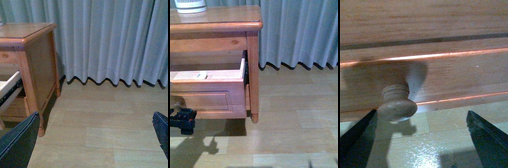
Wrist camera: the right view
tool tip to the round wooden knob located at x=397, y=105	0.03 m
